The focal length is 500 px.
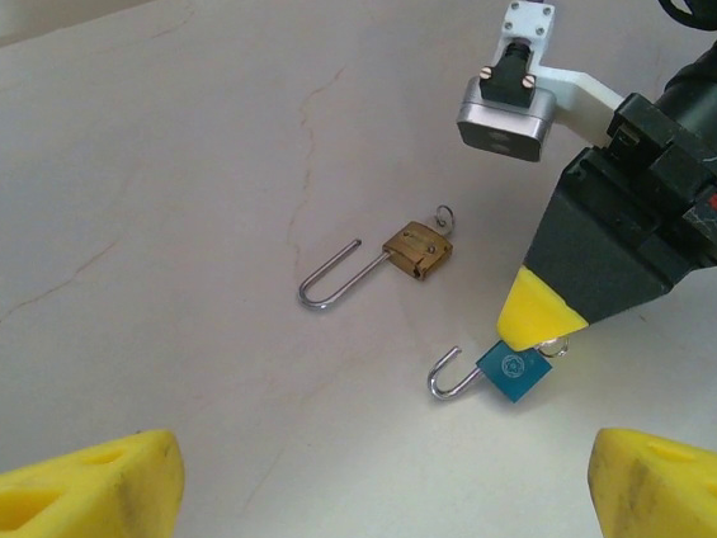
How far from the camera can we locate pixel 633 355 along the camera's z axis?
9.39 inches

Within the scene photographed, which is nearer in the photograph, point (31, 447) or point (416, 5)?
point (31, 447)

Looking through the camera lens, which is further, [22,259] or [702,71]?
[22,259]

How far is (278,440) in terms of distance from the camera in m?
0.219

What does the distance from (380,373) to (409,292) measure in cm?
5.0

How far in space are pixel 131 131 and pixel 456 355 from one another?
0.278 meters

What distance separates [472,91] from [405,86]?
0.571 feet

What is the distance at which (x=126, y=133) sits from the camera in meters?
0.359

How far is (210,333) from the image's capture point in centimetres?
25.5

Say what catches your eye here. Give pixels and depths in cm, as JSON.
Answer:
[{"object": "brass padlock", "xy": [416, 249], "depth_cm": 26.8}, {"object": "blue padlock", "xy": [514, 373], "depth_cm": 21.9}, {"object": "pale table", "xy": [161, 157], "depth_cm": 34.1}]

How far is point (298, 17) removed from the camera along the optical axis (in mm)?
462

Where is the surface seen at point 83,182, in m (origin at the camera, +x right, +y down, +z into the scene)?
(-0.178, -0.056, 0.328)

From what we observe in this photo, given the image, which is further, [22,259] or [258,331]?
[22,259]

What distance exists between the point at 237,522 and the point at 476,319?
143 millimetres

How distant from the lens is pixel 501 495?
0.202 metres

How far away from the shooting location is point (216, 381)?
0.238 metres

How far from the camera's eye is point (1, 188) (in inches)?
12.84

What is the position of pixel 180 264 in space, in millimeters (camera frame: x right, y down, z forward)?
(-99, -2, 283)
